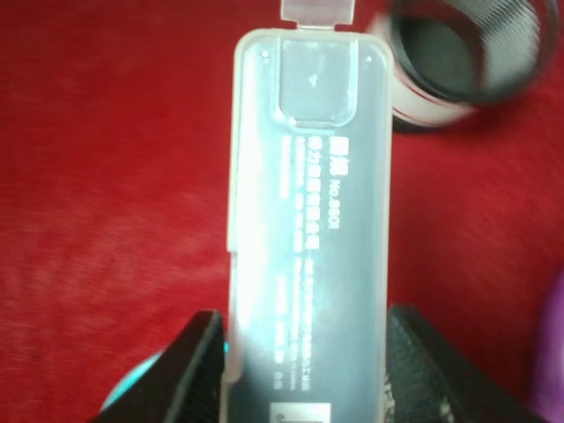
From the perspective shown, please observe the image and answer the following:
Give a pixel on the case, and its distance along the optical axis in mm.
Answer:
(308, 220), 117 mm

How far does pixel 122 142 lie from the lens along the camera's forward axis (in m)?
0.302

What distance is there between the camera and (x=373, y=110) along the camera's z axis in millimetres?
119

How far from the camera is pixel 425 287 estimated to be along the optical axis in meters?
0.316

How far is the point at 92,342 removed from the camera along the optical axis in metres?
0.290

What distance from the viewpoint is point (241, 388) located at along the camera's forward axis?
11.3 centimetres

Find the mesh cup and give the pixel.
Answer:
(466, 53)

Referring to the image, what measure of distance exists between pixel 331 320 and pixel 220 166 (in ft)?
0.660

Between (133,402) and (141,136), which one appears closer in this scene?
(133,402)

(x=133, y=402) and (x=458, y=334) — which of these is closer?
(x=133, y=402)

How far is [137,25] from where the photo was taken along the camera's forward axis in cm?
31.0

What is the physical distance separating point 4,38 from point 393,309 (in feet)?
0.929

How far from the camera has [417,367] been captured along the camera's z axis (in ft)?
0.319

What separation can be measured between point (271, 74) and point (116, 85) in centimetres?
21.3

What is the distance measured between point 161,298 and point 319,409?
0.197m

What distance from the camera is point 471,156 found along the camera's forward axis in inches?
13.02

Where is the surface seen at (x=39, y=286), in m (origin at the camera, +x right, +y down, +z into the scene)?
(-0.133, 0.040, 0.289)

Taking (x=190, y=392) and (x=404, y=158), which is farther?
(x=404, y=158)

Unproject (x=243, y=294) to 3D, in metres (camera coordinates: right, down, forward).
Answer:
(-0.009, 0.018, 0.115)
